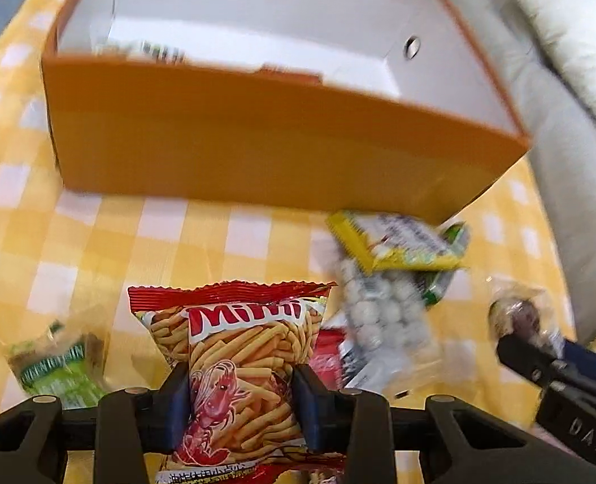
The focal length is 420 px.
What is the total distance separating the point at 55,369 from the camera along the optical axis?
0.542 feet

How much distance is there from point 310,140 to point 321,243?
0.084 meters

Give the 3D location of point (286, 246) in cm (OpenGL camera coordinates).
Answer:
(-0.8, -0.3, -27.9)

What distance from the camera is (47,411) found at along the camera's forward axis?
0.254 feet

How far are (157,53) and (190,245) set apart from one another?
125 millimetres

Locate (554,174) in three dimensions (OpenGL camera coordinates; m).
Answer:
(0.398, 0.109, -0.559)

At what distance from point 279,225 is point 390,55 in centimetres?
25.7

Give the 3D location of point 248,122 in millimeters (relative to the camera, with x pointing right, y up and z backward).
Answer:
(-24, 62, -211)

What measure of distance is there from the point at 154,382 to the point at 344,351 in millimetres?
113

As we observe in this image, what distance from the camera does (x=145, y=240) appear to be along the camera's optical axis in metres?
0.247

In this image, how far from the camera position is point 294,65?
1.222 feet

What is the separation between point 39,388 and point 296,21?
37.6 cm

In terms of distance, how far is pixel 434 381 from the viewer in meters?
0.272

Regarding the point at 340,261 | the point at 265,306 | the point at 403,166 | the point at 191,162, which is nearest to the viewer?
the point at 265,306

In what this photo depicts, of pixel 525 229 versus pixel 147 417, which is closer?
pixel 147 417

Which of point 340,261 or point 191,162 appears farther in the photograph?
point 340,261

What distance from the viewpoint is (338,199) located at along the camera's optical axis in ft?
0.940

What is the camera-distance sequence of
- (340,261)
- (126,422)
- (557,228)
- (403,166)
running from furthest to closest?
(557,228)
(340,261)
(403,166)
(126,422)

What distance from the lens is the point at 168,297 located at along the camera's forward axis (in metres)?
0.147

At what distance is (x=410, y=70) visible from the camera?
15.19 inches

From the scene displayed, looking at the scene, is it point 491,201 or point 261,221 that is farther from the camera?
point 491,201

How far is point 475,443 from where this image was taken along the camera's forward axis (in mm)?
84
